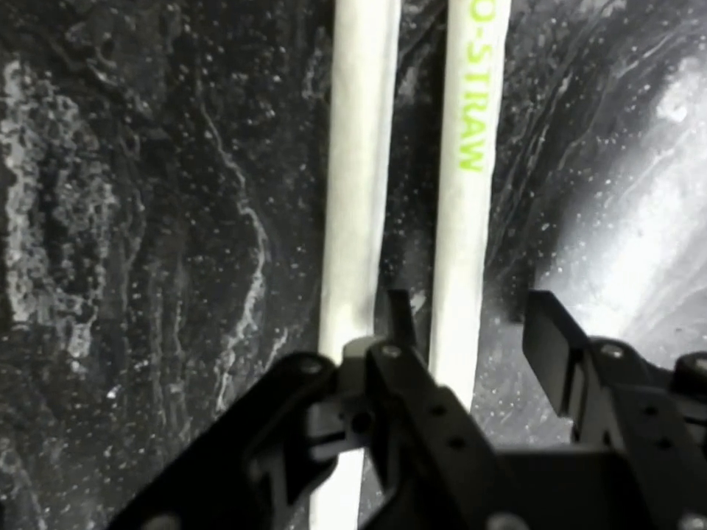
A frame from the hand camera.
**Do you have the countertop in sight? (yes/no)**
Yes.

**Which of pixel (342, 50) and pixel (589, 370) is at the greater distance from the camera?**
Pixel (342, 50).

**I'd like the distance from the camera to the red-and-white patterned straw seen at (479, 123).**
I can't spot any red-and-white patterned straw.

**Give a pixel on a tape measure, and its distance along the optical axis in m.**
I'd need a view that shows the tape measure, and this one doesn't.

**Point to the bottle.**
I don't see any bottle in this image.

